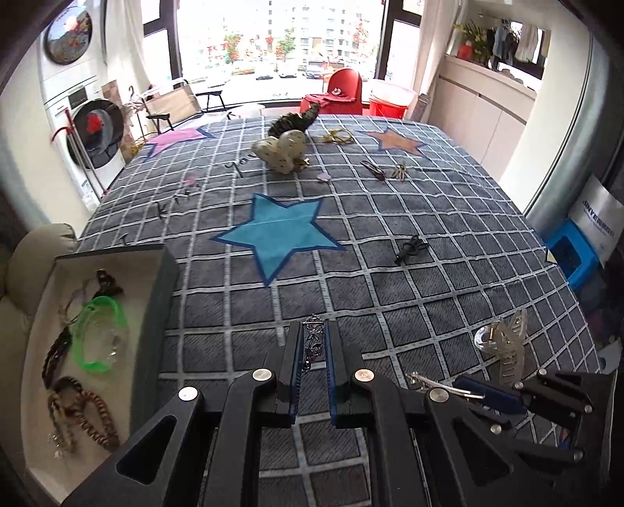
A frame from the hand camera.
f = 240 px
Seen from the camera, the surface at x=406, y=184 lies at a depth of 32.2 cm.
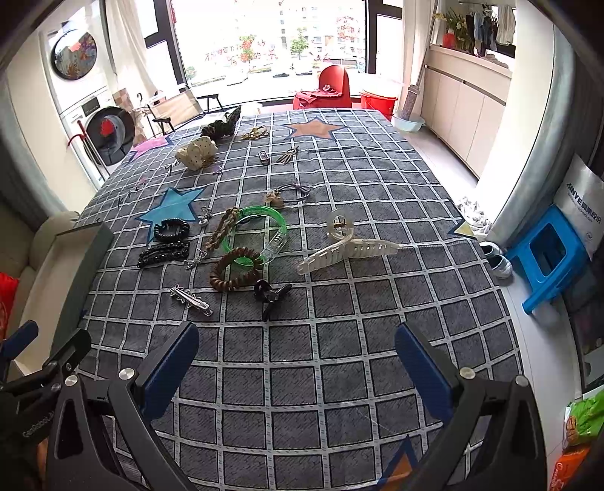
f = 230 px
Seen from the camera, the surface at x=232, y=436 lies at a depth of 14.5 cm.
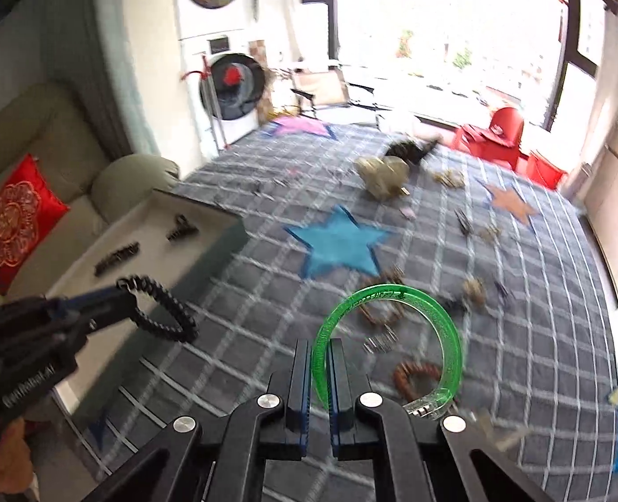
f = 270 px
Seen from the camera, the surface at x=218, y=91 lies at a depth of 151.6 cm.
